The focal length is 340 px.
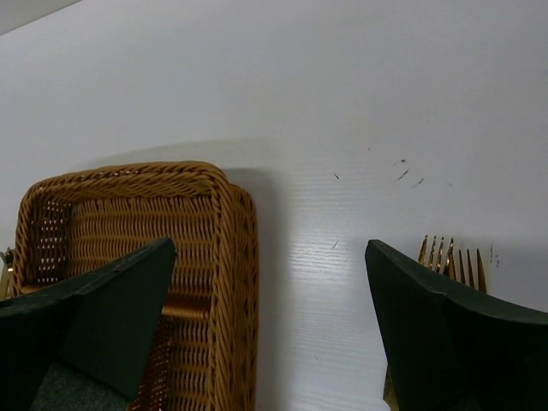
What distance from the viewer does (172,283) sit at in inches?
13.69

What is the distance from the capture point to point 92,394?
87mm

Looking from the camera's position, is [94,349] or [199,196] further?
[199,196]

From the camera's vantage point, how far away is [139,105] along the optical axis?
1.349 ft

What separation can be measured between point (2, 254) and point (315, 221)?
0.47 metres

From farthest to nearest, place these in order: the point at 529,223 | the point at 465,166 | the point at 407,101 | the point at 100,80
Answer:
the point at 100,80
the point at 407,101
the point at 465,166
the point at 529,223

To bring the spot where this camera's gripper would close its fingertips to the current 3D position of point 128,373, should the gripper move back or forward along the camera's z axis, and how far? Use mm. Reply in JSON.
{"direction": "back", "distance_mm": 43}

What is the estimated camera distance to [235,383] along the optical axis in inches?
10.68

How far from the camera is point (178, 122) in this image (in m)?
0.38

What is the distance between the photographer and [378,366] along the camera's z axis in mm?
262

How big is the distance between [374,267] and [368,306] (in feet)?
0.49

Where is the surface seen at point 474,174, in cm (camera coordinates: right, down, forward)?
(14.6, -2.2, 25.1)

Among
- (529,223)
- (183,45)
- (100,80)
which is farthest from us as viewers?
(100,80)

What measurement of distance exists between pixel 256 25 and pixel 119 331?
34.1cm

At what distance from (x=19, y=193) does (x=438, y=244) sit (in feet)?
1.86

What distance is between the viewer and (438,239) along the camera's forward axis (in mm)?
256

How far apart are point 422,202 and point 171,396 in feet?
0.98

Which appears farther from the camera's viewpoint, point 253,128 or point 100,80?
point 100,80

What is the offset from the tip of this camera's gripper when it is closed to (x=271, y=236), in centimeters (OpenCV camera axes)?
(-0.3, 1.2, 16.5)

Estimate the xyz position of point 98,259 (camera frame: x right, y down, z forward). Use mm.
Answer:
(-218, 67, 396)

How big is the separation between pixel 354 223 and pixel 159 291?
0.19 metres

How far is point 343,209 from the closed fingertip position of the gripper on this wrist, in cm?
15.3

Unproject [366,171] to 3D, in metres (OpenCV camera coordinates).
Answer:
(0.072, -0.027, 0.286)

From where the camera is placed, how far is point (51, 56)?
507 mm

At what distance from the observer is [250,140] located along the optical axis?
1.107 feet

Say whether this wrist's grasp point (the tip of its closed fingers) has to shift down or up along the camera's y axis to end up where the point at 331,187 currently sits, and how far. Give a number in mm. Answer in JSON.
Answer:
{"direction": "up", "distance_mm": 32}

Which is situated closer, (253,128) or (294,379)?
(294,379)
